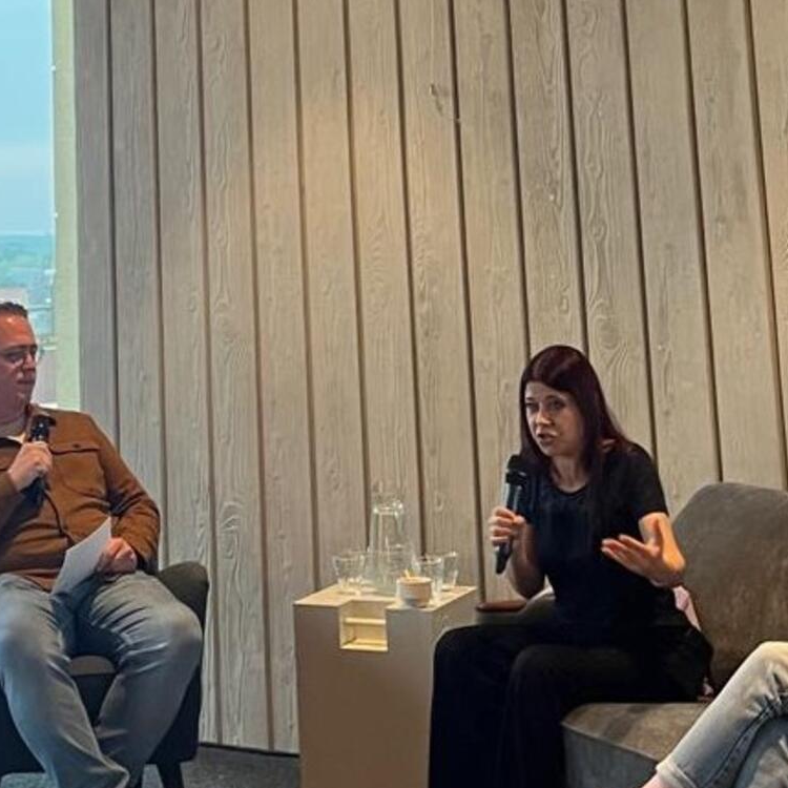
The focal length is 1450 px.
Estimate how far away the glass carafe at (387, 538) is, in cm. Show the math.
Endpoints: (390, 494), (390, 595)
Real size ~ 26.3 cm
Size in pixels = 595 - 494 = 101 px
Depth = focal length * real size / size in pixels = 1450 * 26.3 / 101 = 377.6 cm
